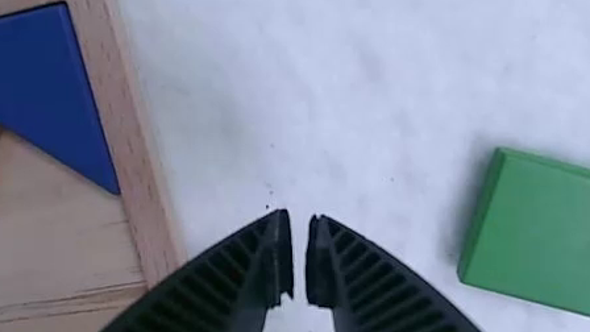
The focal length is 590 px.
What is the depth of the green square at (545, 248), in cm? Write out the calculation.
Physical span ≈ 3.6 cm
Edge pixels: (532, 301), (568, 163)
Apparent span = √((568 − 532)² + (301 − 163)²) = 143 px
Distance = focal length × physical span ÷ apparent span = 590 × 3.6 ÷ 143 = 14.9 cm
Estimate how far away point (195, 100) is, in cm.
15.1
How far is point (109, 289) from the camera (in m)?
0.162
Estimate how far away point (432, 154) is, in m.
0.150
